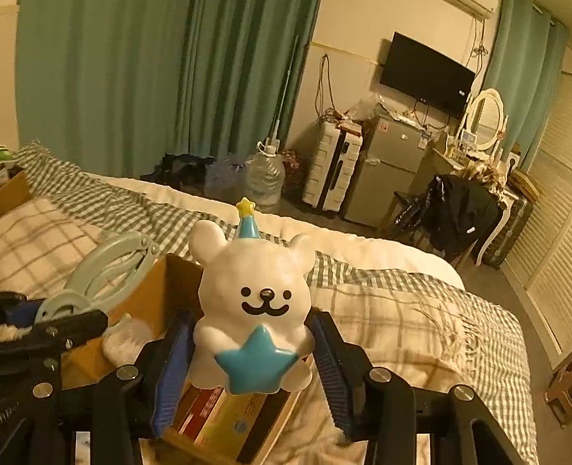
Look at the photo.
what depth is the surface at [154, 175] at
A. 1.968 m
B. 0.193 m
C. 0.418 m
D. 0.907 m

A.

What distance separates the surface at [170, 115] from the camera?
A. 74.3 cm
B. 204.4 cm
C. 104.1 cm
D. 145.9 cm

B.

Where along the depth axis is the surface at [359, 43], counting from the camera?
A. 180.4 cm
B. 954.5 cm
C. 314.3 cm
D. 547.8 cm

A.

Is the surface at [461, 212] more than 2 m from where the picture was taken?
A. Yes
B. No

B.

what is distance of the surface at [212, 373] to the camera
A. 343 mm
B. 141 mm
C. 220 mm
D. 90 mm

D.

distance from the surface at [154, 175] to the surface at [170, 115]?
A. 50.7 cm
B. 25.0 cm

A.

